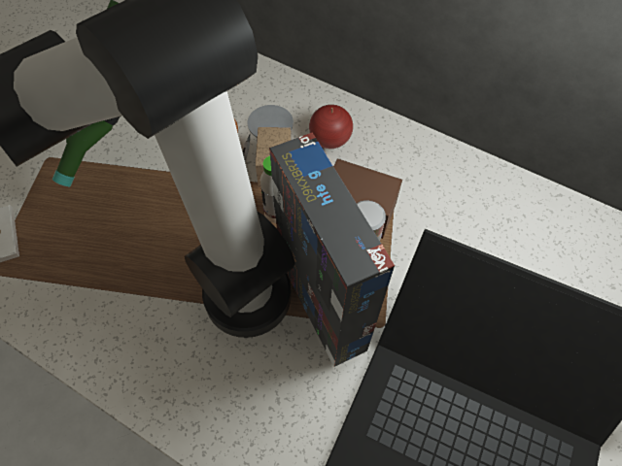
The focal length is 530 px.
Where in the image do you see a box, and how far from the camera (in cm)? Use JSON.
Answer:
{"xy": [328, 249], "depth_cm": 57.1}

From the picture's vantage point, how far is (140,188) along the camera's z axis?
961 millimetres

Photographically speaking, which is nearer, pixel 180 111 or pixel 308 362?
pixel 180 111

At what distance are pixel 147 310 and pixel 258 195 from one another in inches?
10.83

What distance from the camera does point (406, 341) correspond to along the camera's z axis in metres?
0.784

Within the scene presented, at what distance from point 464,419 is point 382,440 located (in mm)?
120

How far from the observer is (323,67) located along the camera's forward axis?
1.304 metres

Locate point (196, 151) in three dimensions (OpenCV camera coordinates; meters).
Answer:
(-0.110, -0.078, 0.514)

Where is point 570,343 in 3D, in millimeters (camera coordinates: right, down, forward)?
(339, 144, 693)

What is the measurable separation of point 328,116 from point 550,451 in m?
0.632

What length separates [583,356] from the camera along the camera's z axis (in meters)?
0.694

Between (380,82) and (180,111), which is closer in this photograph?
(180,111)

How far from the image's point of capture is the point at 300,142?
64.5cm

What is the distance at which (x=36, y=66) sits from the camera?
20.21 inches

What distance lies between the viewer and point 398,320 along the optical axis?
776mm

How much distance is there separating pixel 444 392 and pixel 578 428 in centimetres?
18.5

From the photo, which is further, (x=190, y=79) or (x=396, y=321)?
(x=396, y=321)

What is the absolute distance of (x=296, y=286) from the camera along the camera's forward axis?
32.85 inches
